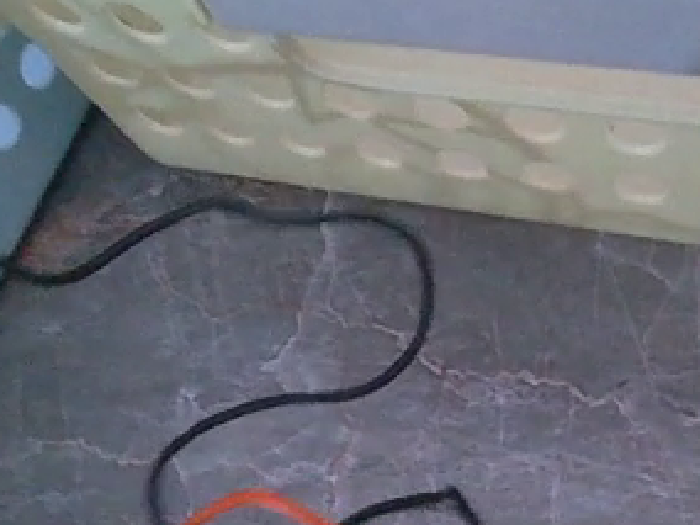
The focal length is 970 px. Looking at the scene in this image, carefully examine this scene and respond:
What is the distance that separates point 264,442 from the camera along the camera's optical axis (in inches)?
6.86

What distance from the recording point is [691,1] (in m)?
0.09

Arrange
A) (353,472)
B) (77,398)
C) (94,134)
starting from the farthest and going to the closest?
(94,134)
(77,398)
(353,472)

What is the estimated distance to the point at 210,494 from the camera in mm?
173

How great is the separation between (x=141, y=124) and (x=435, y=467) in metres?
0.08

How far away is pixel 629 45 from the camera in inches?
3.75

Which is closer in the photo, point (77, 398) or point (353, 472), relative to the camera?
point (353, 472)

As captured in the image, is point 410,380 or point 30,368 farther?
point 30,368

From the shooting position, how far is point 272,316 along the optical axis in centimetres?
18.5

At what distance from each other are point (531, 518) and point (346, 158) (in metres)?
0.07

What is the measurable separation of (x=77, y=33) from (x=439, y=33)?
0.248ft

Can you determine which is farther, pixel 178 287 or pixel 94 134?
pixel 94 134

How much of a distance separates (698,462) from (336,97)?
0.266 ft

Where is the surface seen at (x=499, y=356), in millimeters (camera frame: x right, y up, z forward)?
(26, -16, 167)

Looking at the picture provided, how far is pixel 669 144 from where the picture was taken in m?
0.13

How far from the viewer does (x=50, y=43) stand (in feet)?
0.55

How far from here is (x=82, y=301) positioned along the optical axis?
0.660 feet

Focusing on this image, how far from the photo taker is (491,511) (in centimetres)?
15.5

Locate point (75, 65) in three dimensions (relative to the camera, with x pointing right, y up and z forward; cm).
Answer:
(-4.6, 3.3, 17.1)

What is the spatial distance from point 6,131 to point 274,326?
6.5cm

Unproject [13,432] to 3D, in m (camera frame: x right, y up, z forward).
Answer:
(-0.064, -0.033, 0.192)

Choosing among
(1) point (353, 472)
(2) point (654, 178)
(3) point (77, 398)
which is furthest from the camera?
(3) point (77, 398)
